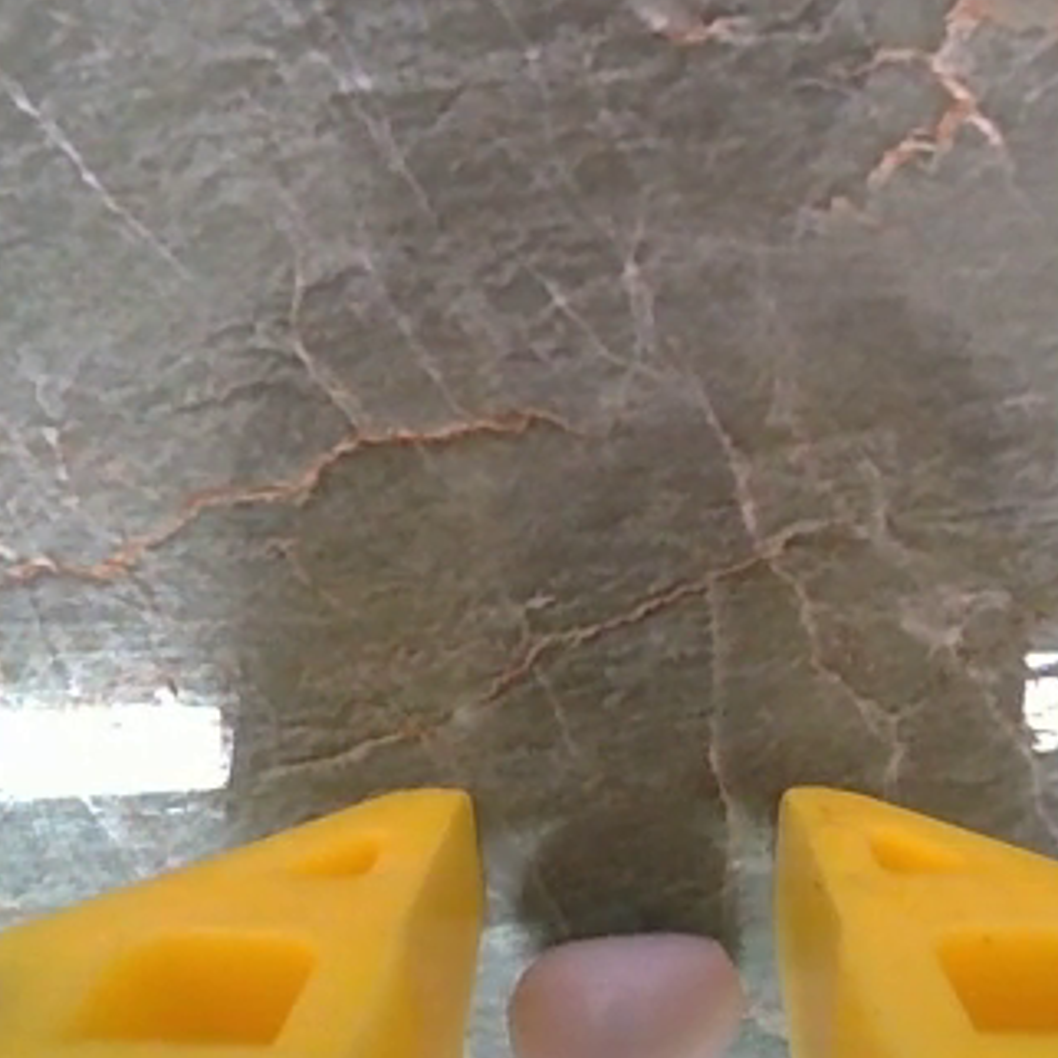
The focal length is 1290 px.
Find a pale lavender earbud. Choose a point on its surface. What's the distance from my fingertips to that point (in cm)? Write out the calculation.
Where the fingertips would meet: at (626, 847), depth ≈ 9.3 cm
Pale lavender earbud: at (619, 1023), depth ≈ 8.8 cm
Ahead = object depth − fingertip depth = 8.8 − 9.3 = -0.5 cm
Right of the fingertips ≈ 0.0 cm
Down from the fingertips ≈ 1.0 cm
Straight-line distance = √(ahead² + right² + down²) = √((-0.5)² + 0.0² + 1.0²) = 1.1 cm
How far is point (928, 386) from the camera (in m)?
0.08
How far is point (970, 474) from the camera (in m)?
0.08
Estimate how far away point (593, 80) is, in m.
0.08
